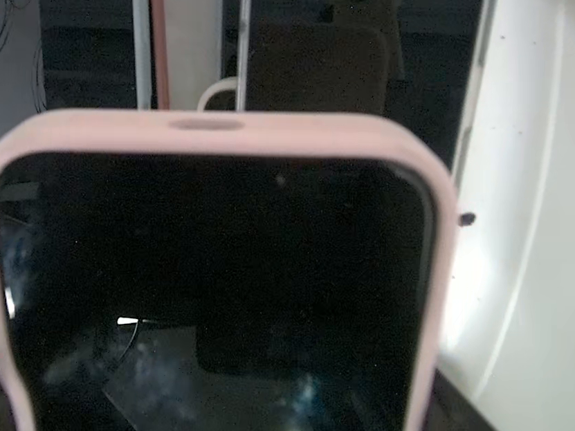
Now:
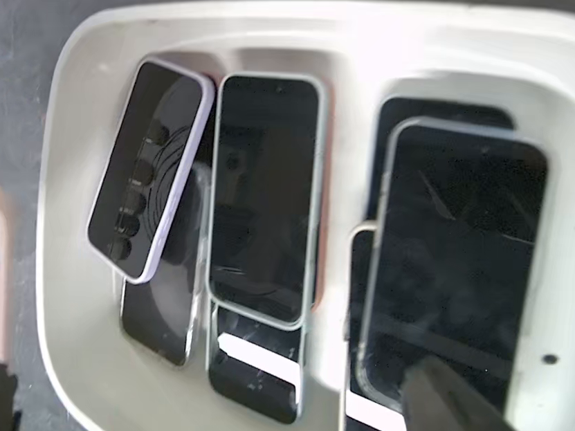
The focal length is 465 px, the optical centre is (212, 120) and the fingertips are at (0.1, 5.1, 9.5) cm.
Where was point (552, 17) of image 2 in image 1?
out of view
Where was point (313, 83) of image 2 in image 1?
out of view
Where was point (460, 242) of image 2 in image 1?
[361, 88]
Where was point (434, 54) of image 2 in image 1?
out of view
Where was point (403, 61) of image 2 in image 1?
out of view
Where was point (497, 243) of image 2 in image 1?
[417, 72]
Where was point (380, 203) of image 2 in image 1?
[239, 44]
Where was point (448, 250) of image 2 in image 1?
[346, 103]
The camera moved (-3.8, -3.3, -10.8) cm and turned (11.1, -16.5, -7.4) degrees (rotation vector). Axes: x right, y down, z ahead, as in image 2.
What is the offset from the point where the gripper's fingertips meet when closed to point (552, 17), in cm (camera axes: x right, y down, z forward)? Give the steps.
Match in image 1: out of view, so can't triangulate
Depth by eye ≈ 18.0 cm
Right of the camera ≈ 13.2 cm
Down from the camera ≈ -3.7 cm
Offset = (right, down, depth) − fingertips = (13.2, -3.7, 18.0) − (0.1, 5.1, 9.5) = (13.1, -8.8, 8.5) cm
If I closed now, would that point be between the fingertips? no
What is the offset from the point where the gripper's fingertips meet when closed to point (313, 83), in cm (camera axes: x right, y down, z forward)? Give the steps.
Match in image 1: out of view, so can't triangulate
Depth by eye ≈ 28.3 cm
Right of the camera ≈ 6.1 cm
Down from the camera ≈ -2.1 cm
Offset = (right, down, depth) − fingertips = (6.1, -2.1, 28.3) − (0.1, 5.1, 9.5) = (6.0, -7.2, 18.8) cm
If I closed now, would that point be between the fingertips? no
